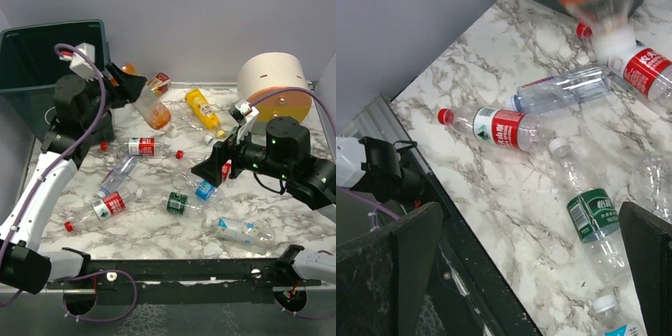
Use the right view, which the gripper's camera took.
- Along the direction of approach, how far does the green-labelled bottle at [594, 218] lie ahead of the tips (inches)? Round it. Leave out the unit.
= 5
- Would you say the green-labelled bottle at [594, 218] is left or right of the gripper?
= right
